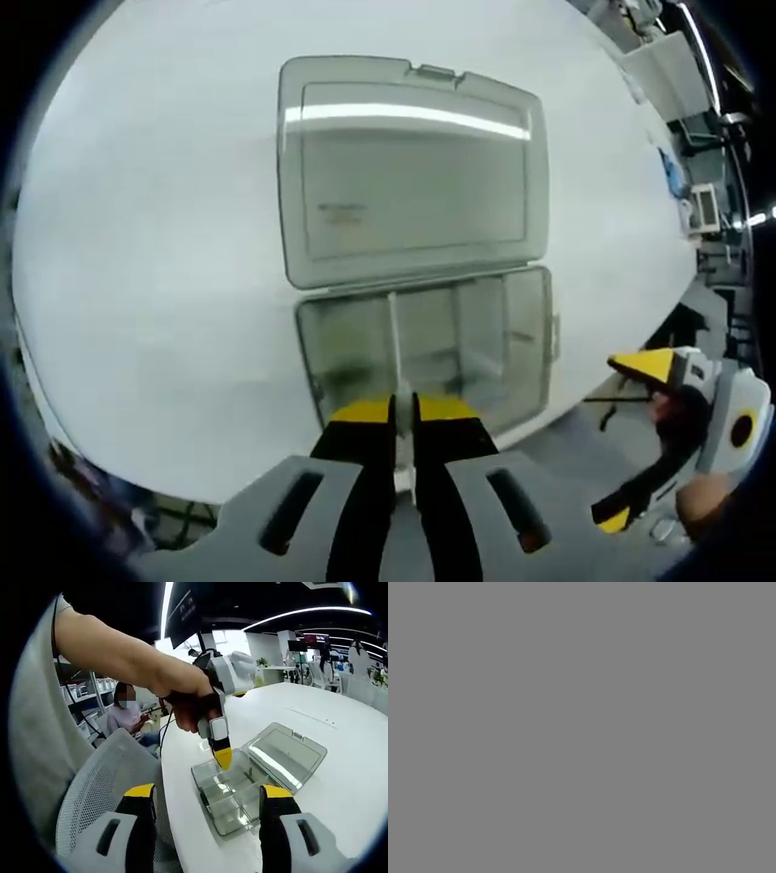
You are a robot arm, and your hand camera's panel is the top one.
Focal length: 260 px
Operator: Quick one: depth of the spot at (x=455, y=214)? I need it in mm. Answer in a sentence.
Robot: Measured from the camera, the spot at (x=455, y=214) is 143mm away.
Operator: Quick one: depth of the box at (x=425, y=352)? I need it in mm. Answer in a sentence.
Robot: Measured from the camera, the box at (x=425, y=352) is 184mm away.
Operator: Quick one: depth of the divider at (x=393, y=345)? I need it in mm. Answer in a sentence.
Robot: Measured from the camera, the divider at (x=393, y=345) is 176mm away.
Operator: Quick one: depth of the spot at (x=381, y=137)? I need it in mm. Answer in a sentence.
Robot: Measured from the camera, the spot at (x=381, y=137) is 118mm away.
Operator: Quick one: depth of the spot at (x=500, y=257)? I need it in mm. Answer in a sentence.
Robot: Measured from the camera, the spot at (x=500, y=257) is 155mm away.
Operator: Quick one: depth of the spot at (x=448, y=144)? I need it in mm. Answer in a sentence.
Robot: Measured from the camera, the spot at (x=448, y=144) is 130mm away.
